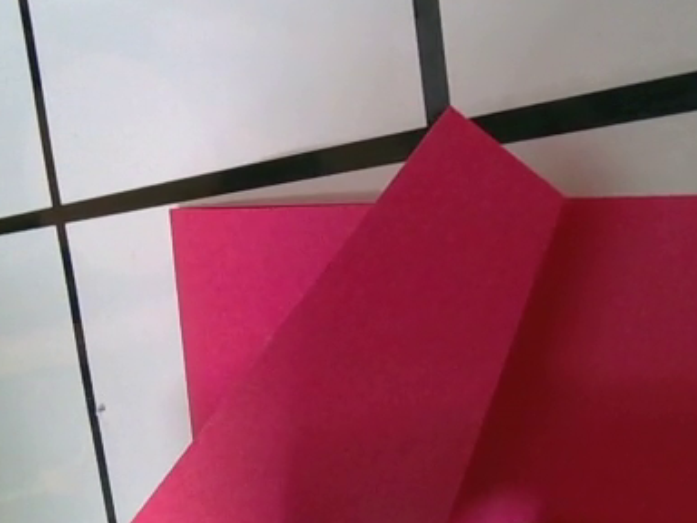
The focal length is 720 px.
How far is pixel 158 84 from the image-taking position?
13.0cm

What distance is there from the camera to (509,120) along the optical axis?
87 mm

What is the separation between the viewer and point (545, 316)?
0.285ft

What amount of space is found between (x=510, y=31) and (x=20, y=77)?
11.9cm

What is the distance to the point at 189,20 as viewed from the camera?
0.122m

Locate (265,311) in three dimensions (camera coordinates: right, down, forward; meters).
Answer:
(-0.013, 0.008, 0.119)

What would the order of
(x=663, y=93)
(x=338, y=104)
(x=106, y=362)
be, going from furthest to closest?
(x=106, y=362) → (x=338, y=104) → (x=663, y=93)

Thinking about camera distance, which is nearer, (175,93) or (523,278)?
(523,278)

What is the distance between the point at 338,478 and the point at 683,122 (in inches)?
2.25

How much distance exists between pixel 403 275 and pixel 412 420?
0.017m

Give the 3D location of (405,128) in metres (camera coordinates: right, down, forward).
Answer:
(0.008, -0.018, 0.097)

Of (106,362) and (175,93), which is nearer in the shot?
(175,93)

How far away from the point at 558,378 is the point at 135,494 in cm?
10.6

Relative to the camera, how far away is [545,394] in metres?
0.088

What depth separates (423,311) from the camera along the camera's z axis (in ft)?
0.266

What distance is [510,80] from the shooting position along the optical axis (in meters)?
0.087

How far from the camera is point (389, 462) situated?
0.281 ft

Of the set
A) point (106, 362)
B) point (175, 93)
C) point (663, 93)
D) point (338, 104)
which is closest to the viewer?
point (663, 93)

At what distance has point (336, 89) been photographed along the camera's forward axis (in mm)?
104

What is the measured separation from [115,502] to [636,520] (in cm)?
11.9

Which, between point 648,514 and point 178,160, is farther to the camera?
point 178,160

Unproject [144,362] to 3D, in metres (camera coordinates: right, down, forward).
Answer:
(-0.041, 0.020, 0.145)

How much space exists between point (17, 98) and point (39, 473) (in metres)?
0.093
